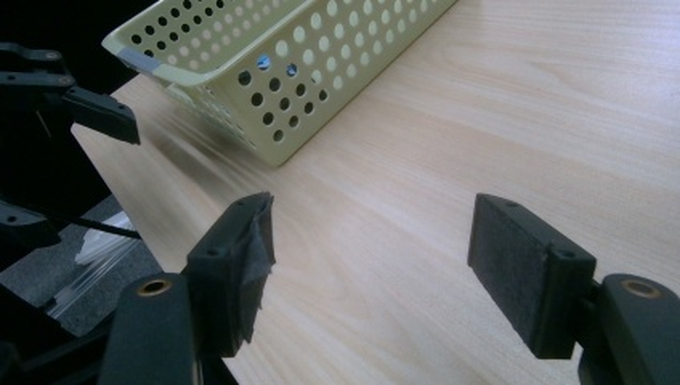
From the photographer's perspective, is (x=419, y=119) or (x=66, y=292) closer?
(x=419, y=119)

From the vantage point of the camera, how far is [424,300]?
16.0cm

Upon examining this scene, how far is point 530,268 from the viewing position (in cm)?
7.3

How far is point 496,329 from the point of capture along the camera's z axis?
0.468 feet

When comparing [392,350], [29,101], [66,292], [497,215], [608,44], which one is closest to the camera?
[497,215]

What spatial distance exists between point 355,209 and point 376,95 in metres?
0.105

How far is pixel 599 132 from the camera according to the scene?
0.184 meters

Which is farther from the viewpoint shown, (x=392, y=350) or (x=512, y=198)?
(x=512, y=198)

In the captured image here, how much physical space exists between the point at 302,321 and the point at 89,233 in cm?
154.9

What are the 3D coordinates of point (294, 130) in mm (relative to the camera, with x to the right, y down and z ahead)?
(-31, -43, 241)

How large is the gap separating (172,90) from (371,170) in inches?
7.29

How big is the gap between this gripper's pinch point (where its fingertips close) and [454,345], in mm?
76

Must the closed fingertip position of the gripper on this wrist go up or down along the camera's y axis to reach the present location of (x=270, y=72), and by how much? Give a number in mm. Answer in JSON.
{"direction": "up", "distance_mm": 78}

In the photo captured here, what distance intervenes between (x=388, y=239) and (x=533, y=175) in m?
0.082

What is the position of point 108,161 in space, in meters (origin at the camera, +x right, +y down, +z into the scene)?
(-0.227, -0.031, 0.341)

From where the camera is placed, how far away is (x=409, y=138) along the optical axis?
0.226 m

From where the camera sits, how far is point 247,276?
0.247 feet

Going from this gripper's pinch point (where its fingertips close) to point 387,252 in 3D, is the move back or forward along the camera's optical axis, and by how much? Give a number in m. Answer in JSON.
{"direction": "forward", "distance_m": 0.068}

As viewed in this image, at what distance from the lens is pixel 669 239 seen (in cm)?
14.3

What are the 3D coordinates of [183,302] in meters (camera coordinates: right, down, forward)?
(-0.027, 0.019, 0.060)

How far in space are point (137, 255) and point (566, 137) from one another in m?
1.334

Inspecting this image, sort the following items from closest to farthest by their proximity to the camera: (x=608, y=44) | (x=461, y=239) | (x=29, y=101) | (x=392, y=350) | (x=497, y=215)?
(x=497, y=215) < (x=392, y=350) < (x=461, y=239) < (x=29, y=101) < (x=608, y=44)

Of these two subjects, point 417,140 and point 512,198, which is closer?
point 512,198

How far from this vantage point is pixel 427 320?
0.505 feet

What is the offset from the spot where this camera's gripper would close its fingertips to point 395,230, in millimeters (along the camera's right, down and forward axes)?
(21, 14, 76)

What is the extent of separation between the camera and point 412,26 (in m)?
0.281

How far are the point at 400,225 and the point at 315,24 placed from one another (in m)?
0.134
